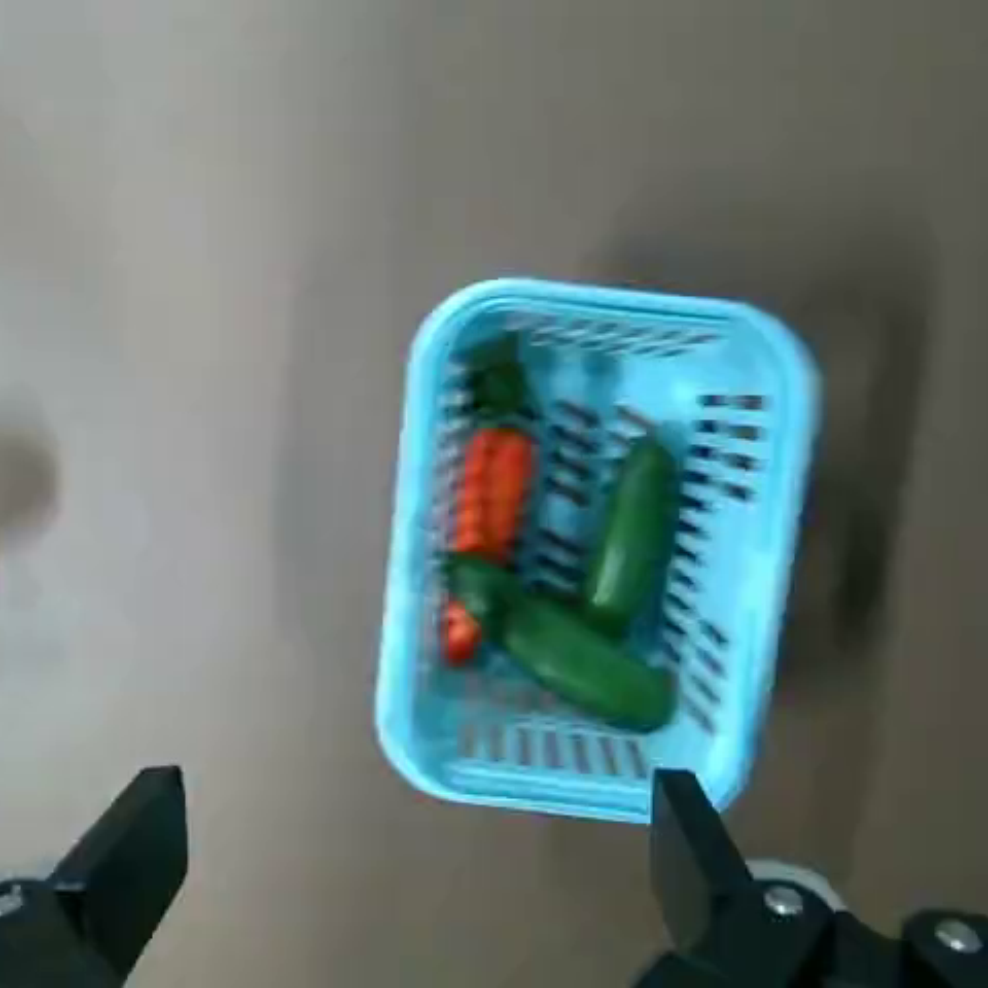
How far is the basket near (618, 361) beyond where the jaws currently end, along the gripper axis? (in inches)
15.9 in
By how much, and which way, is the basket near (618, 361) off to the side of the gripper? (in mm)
right by 110 mm
